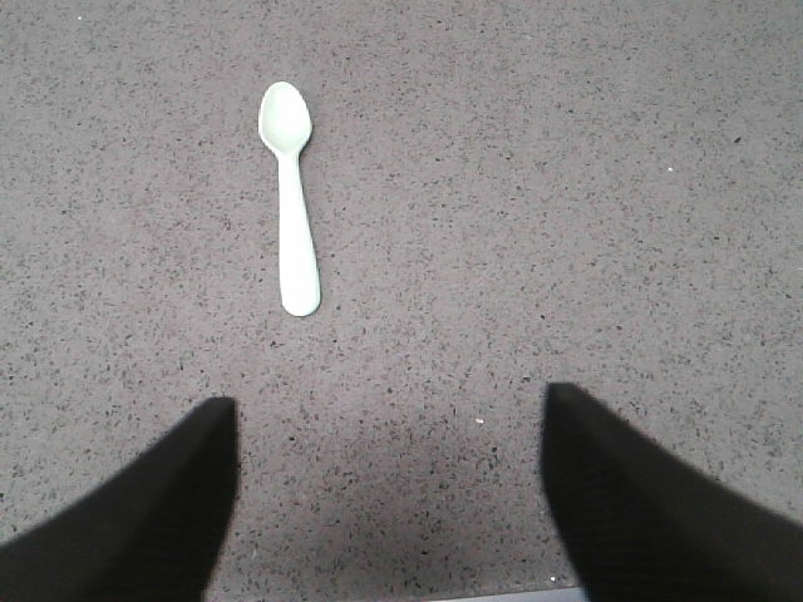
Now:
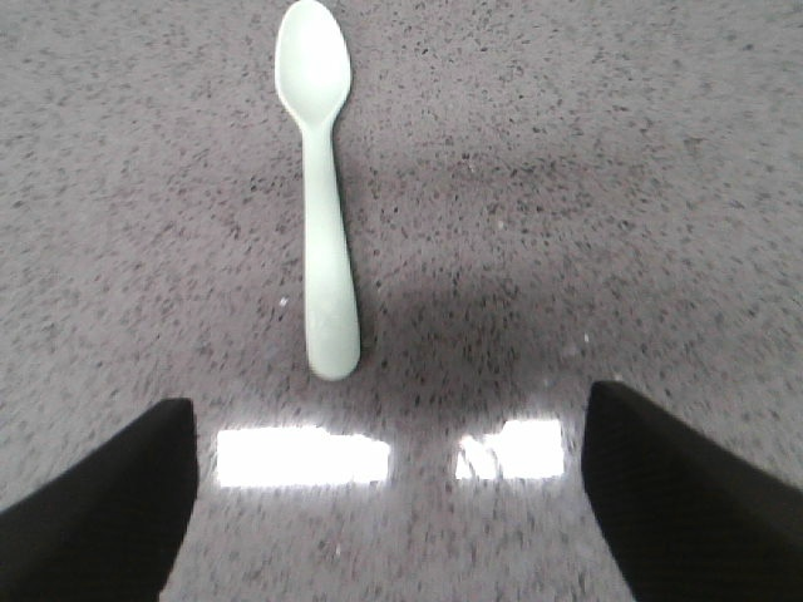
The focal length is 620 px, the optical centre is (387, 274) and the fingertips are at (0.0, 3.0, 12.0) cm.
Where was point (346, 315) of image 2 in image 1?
[310, 269]
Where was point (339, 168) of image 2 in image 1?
[304, 183]
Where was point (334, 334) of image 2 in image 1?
[301, 283]
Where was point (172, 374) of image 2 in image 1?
[175, 322]
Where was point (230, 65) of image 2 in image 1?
[226, 125]
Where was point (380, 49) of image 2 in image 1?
[331, 115]
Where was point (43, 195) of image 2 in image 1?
[84, 205]
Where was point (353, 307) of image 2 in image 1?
[314, 266]
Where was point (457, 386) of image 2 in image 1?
[392, 320]
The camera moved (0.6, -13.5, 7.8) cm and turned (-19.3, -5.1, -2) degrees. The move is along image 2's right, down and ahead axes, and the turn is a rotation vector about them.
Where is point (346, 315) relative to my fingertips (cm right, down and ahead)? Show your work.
Match in image 1: (310, 269)
Lens distortion: small
Without the rotation = (310, 269) rotated by (19.3, 5.1, 2) degrees = (367, 50)
Parallax in y = 50 - 315 = -265 px
Pixels from centre = 50 - 274 = -224 px
Depth = (focal length * move down - pixels from centre * move ahead) / parallax = (620 * (-13.5) - (-224) * 7.8) / (-265) = (-8370 - (-1747.2)) / (-265) = -6622.8 / (-265) = 25.0 cm
Right of the camera = (x - centre x) * depth / focal length = (346 - 387) * 25.0 / 620 = -1.7 cm
Down from the camera = (y - centre y) * depth / focal length = (315 - 274) * 25.0 / 620 = 1.7 cm
From the fingertips = (right, down, depth) - fingertips = (-1.7, 1.7, 25.0) - (0.0, 3.0, 12.0) = (-1.7, -1.3, 13.0) cm
Between the fingers? no
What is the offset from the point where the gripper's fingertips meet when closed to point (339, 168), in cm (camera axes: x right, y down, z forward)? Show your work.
Match in image 1: (304, 183)
Lens distortion: small
Without the rotation = (304, 183) rotated by (19.3, 5.1, 2) degrees = (361, -51)
Parallax in y = -51 - 168 = -219 px
Pixels from centre = -51 - 274 = -325 px
Depth = (focal length * move down - pixels from centre * move ahead) / parallax = (620 * (-13.5) - (-325) * 7.8) / (-219) = (-8370 - (-2535)) / (-219) = -5835 / (-219) = 26.6 cm
Right of the camera = (x - centre x) * depth / focal length = (339 - 387) * 26.6 / 620 = -2.1 cm
Down from the camera = (y - centre y) * depth / focal length = (168 - 274) * 26.6 / 620 = -4.5 cm
From the fingertips = (right, down, depth) - fingertips = (-2.1, -4.5, 26.6) - (0.0, 3.0, 12.0) = (-2.1, -7.5, 14.6) cm
Between the fingers? no
